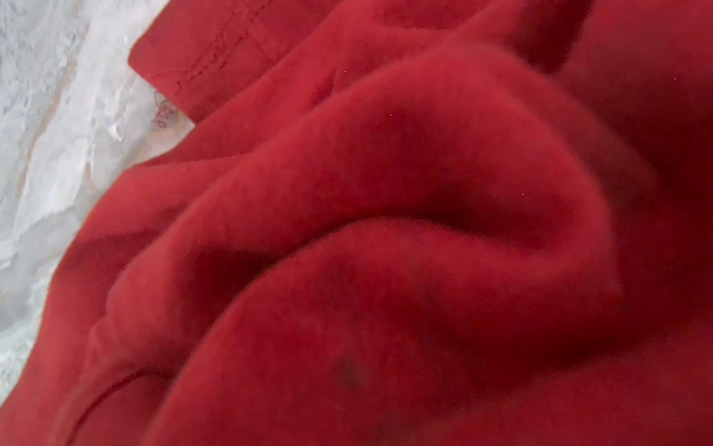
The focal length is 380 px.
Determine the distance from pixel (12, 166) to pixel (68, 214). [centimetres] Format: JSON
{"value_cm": 3.1}
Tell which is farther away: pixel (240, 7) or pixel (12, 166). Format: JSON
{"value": "pixel (12, 166)"}
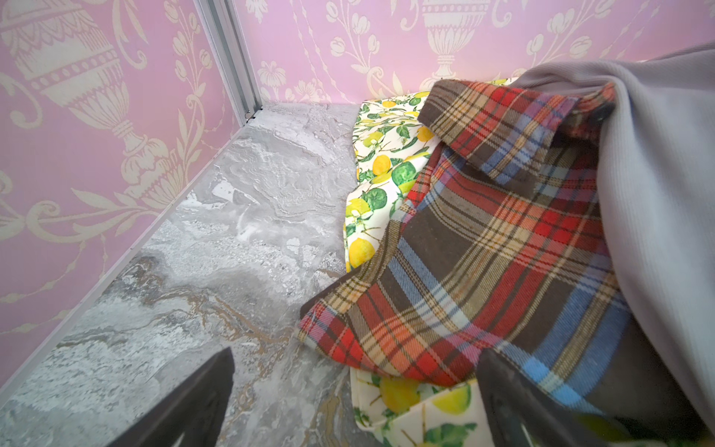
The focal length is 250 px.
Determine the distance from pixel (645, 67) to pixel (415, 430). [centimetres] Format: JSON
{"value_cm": 21.8}
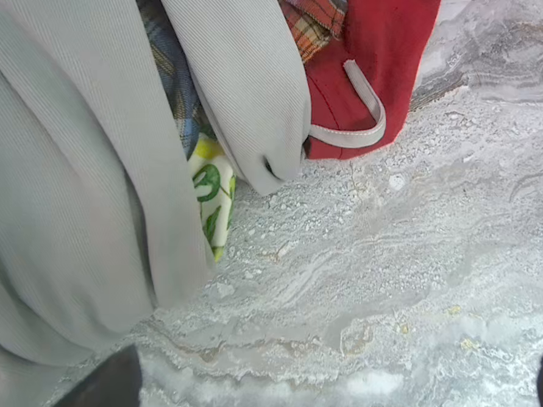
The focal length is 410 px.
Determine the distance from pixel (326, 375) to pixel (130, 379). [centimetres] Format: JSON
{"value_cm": 17.6}
